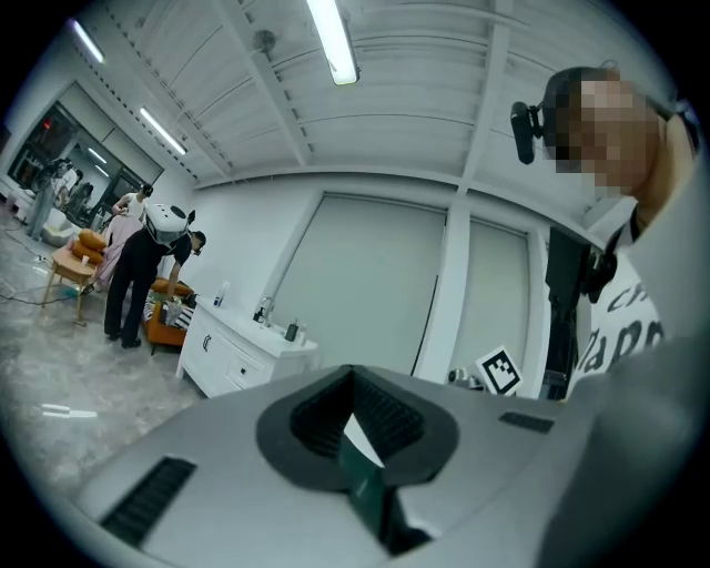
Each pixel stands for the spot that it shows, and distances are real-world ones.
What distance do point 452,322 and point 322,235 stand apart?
1598 millimetres

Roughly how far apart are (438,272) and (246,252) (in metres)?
2.183

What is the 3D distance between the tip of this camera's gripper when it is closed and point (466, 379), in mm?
176

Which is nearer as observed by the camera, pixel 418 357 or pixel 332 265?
pixel 418 357

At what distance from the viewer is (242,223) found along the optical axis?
2072mm

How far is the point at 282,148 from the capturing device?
1.851m

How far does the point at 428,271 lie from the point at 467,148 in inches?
52.23

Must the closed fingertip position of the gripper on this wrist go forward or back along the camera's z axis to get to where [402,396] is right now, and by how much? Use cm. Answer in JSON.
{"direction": "back", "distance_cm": 4.3}

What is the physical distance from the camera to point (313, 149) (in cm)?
179.9

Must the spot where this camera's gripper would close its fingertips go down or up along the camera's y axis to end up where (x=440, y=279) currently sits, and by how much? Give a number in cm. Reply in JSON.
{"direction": "up", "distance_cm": 10.4}

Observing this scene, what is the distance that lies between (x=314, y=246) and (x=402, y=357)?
1.474 metres

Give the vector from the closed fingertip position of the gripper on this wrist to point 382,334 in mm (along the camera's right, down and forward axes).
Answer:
(252, 392, 1340)

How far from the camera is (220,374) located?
0.901m

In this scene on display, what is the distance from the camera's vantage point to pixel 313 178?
2.058m

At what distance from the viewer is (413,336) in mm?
1395

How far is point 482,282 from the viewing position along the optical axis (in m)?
1.381

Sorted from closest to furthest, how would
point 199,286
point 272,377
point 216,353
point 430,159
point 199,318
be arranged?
point 272,377, point 216,353, point 199,318, point 430,159, point 199,286

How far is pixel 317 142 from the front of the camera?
5.557ft

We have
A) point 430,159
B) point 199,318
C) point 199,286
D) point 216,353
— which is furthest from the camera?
point 199,286

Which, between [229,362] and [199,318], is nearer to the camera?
[229,362]

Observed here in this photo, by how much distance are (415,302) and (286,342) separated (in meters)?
1.150

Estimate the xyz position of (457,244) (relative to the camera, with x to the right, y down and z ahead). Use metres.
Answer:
(0.965, -0.373, 1.379)

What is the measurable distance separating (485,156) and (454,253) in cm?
108.3

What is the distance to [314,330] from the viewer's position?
1.576 metres

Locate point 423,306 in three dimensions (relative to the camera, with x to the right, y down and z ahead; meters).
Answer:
(0.639, 0.200, 1.451)

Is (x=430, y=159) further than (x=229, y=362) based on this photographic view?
Yes

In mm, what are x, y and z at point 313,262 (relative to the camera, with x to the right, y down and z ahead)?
(-437, -248, 1803)
